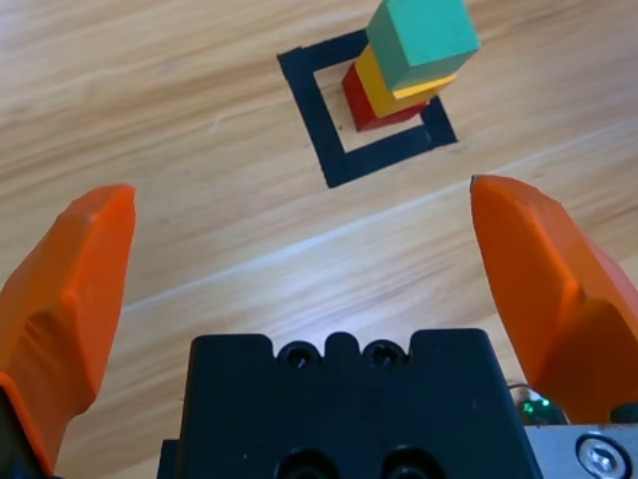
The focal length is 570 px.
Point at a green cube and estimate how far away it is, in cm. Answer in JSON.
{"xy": [422, 35], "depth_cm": 29.2}
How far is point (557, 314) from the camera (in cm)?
10.1
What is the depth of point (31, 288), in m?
0.100
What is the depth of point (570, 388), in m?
0.103
